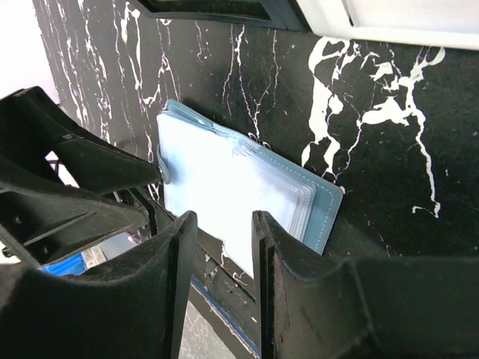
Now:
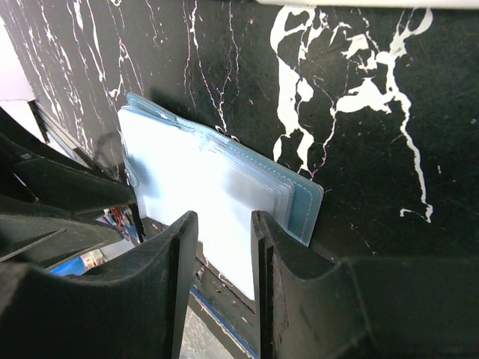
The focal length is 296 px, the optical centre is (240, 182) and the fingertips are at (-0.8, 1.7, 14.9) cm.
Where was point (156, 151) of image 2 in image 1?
[190, 153]
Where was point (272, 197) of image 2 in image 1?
[295, 196]
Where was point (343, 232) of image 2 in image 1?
[360, 228]
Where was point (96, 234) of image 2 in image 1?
[123, 217]
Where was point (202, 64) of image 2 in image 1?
[242, 79]
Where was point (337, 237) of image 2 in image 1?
[355, 233]
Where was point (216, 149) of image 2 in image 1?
[247, 153]
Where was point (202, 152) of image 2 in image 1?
[233, 155]
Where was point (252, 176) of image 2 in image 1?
[279, 177]
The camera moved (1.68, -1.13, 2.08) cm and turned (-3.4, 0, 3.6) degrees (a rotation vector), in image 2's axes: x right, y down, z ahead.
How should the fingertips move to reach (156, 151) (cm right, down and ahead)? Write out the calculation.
In image 1: (190, 153)
Lens distortion: small
Corrected for the turn = (190, 153) rotated by (3.4, 0, -3.6) degrees = (187, 138)
Disparity in x = 187 - 156 = 31 px
Pixels from centre = 187 - 240 = -53 px
Depth = (focal length * move right - pixels from centre * move ahead) / disparity = (296 * 1.68 - (-53) * 2.08) / 31 = (497.28 - (-110.24)) / 31 = 607.52 / 31 = 19.6 cm
Right of the camera = (x - centre x) * depth / focal length = (156 - 240) * 19.6 / 296 = -5.6 cm
Down from the camera = (y - centre y) * depth / focal length = (151 - 182) * 19.6 / 296 = -2.1 cm
From the fingertips = (right, down, depth) - fingertips = (-5.6, -2.1, 19.6) - (-0.8, 1.7, 14.9) = (-4.8, -3.8, 4.7) cm
Between the fingers? no
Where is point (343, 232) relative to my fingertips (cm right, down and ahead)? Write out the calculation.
In image 1: (360, 228)
Lens distortion: small
Corrected for the turn = (360, 228) rotated by (3.4, 0, -3.6) degrees = (361, 203)
Disparity in y = 203 - 232 = -29 px
Pixels from centre = 203 - 182 = 21 px
Depth = (focal length * move down - pixels from centre * move ahead) / disparity = (296 * (-1.13) - 21 * 2.08) / (-29) = (-334.48 - 43.68) / (-29) = -378.16 / (-29) = 13.0 cm
Right of the camera = (x - centre x) * depth / focal length = (343 - 240) * 13.0 / 296 = 4.5 cm
Down from the camera = (y - centre y) * depth / focal length = (232 - 182) * 13.0 / 296 = 2.2 cm
From the fingertips = (right, down, depth) - fingertips = (4.5, 2.2, 13.0) - (-0.8, 1.7, 14.9) = (5.3, 0.5, -1.9) cm
Between the fingers? no
